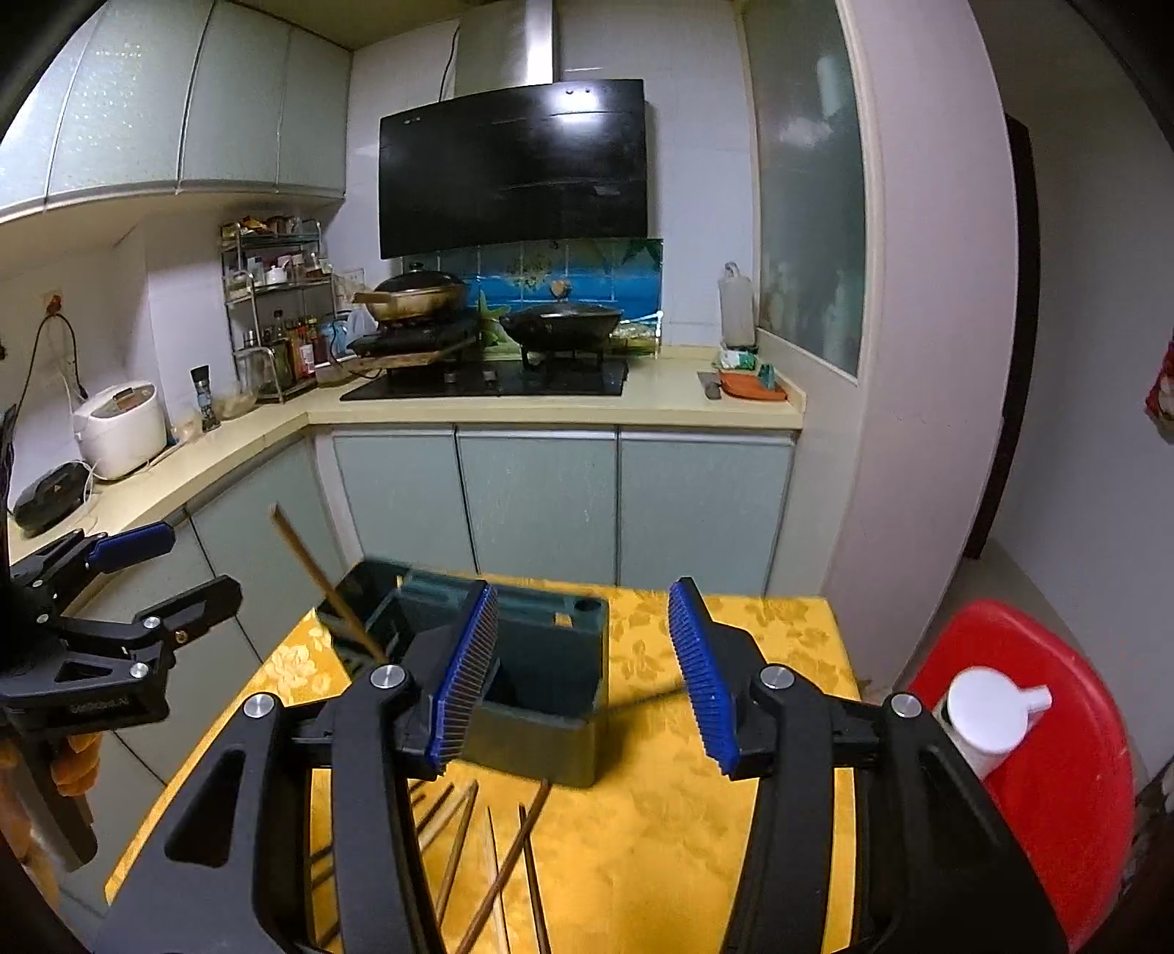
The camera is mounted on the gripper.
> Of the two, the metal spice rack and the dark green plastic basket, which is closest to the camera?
The dark green plastic basket.
